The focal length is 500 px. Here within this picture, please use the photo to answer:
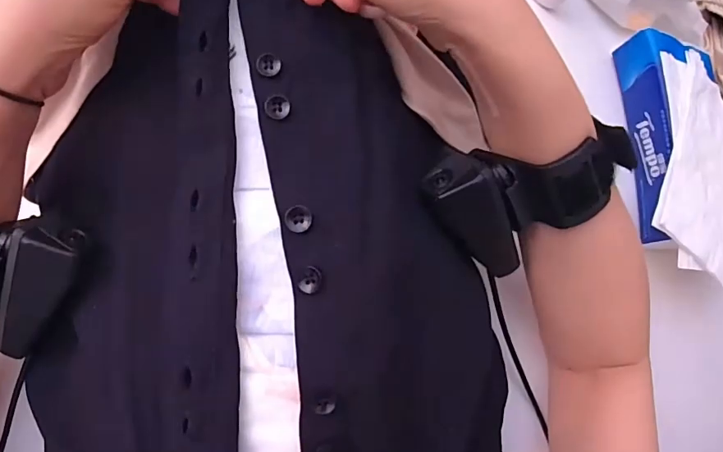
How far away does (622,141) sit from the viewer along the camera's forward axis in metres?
0.202

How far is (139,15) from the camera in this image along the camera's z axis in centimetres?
20.4

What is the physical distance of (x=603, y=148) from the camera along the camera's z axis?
20.3cm

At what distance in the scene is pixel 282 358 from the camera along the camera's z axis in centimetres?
18.2

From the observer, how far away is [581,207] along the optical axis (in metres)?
0.216

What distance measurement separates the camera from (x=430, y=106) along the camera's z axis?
266 mm

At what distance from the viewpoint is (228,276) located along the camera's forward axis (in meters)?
0.179

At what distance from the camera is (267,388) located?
18.0 cm

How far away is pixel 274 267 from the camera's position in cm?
19.0
